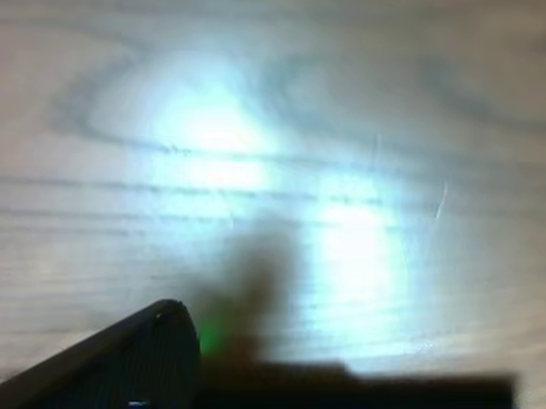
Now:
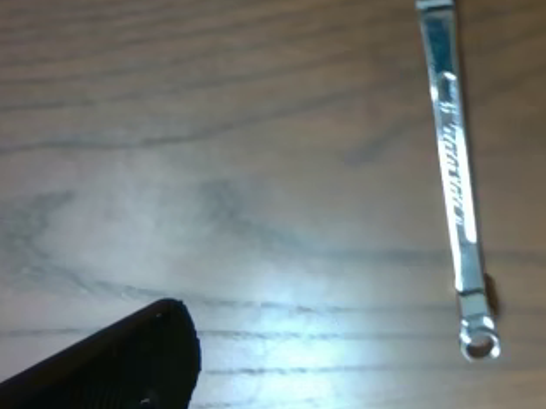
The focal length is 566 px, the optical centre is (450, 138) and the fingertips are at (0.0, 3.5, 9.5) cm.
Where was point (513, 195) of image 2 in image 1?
out of view
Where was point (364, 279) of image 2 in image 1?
[520, 146]
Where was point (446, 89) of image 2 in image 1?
out of view
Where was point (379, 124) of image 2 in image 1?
out of view
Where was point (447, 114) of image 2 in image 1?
out of view
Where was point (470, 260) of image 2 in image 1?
out of view
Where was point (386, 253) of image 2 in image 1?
[545, 126]
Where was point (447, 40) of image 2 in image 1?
out of view
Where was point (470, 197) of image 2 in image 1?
out of view
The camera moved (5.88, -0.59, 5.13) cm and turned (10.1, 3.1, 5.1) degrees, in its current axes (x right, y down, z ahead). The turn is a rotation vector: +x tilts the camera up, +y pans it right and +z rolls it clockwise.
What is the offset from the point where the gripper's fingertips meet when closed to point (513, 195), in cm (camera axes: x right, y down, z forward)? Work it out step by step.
Same point in image 1: out of view, so can't triangulate
Depth: about 22.0 cm
Right of the camera = (x - centre x) * depth / focal length = (513 - 450) * 22.0 / 566 = 2.4 cm
Down from the camera = (y - centre y) * depth / focal length = (195 - 138) * 22.0 / 566 = 2.2 cm
From the fingertips = (right, down, depth) - fingertips = (2.4, 2.2, 22.0) - (0.0, 3.5, 9.5) = (2.4, -1.3, 12.5) cm
Would closing now pinch that exact spot? no
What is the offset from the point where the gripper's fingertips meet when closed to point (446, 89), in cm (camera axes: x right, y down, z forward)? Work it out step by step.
Same point in image 1: out of view, so can't triangulate
Depth: about 19.6 cm
Right of the camera = (x - centre x) * depth / focal length = (446 - 450) * 19.6 / 566 = -0.1 cm
Down from the camera = (y - centre y) * depth / focal length = (89 - 138) * 19.6 / 566 = -1.7 cm
From the fingertips = (right, down, depth) - fingertips = (-0.1, -1.7, 19.6) - (0.0, 3.5, 9.5) = (-0.1, -5.2, 10.1) cm
Would closing now pinch that exact spot? no
